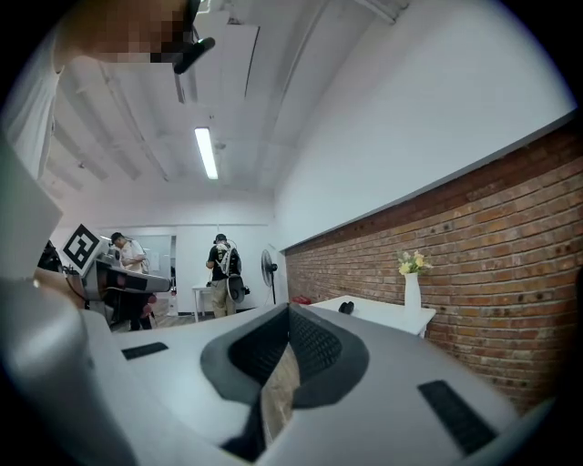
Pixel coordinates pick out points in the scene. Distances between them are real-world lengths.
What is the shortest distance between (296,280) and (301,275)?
0.30m

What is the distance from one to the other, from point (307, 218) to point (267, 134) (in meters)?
1.61

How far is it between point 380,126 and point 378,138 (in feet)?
0.33

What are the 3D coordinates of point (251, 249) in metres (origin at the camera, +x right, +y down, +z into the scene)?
(-0.916, 0.359, 3.165)

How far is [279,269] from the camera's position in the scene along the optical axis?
10.534ft

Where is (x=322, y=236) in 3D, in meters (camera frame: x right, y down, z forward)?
(0.418, 0.020, 1.755)

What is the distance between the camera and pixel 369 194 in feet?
2.95

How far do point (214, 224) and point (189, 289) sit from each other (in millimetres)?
1608

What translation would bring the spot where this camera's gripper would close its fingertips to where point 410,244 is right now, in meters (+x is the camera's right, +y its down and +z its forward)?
(0.790, 0.011, 0.626)

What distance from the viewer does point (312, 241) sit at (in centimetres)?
199.8

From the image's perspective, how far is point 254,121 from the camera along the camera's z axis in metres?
1.75

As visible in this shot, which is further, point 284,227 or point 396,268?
point 284,227

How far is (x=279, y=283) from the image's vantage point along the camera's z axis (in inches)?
123.22

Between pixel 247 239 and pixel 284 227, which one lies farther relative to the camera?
pixel 247 239

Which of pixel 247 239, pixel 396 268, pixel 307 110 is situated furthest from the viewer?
pixel 247 239

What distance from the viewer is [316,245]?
75.02 inches

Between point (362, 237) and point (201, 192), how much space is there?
3.62 m

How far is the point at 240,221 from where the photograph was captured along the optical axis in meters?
3.22

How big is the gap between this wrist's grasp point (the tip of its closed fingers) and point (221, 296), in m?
2.30

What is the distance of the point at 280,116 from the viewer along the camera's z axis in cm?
167.1

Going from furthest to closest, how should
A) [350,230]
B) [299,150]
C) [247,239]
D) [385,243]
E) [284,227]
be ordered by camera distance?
[247,239], [284,227], [299,150], [350,230], [385,243]

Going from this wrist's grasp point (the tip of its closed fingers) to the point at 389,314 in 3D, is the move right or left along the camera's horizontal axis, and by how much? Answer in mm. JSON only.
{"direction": "right", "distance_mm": 595}

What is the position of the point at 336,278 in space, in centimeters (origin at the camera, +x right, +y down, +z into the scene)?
(51.7, 49.0, 146.9)

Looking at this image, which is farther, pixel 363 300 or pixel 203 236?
pixel 203 236

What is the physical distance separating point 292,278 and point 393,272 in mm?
2165

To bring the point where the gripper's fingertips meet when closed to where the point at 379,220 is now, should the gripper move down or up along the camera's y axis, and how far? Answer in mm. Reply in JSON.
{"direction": "up", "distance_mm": 163}

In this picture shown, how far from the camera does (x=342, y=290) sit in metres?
1.37
